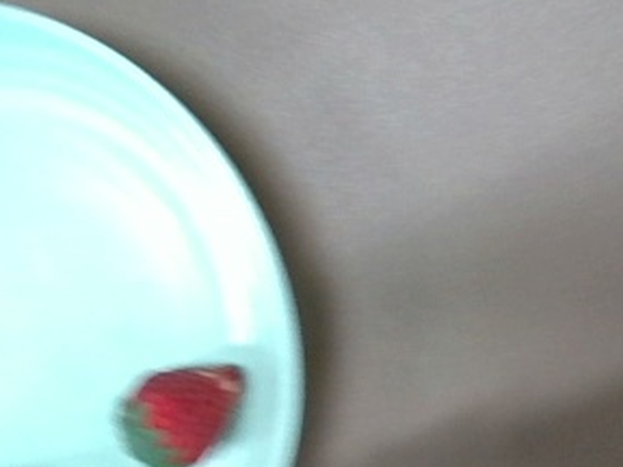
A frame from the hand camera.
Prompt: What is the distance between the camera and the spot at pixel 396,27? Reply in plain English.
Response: Relative to the camera, the spot at pixel 396,27 sits at a depth of 23.9 cm.

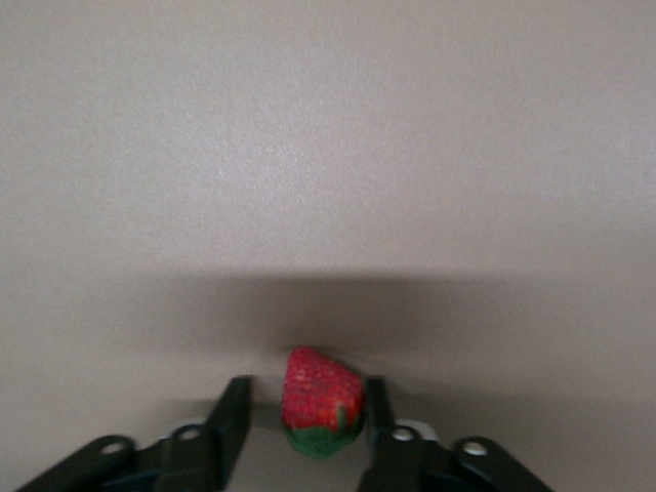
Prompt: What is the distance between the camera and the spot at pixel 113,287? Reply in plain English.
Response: Relative to the camera, the spot at pixel 113,287 sits at a depth of 15.0 cm.

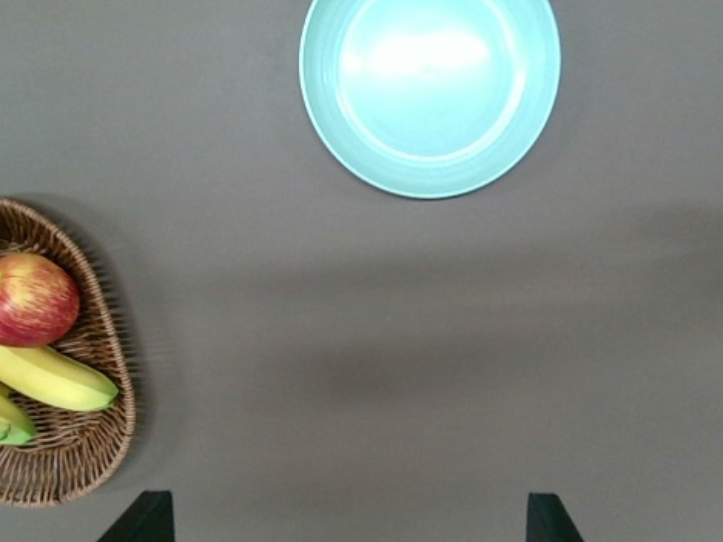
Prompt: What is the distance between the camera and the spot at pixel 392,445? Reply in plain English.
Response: Relative to the camera, the spot at pixel 392,445 sits at a depth of 54.0 cm.

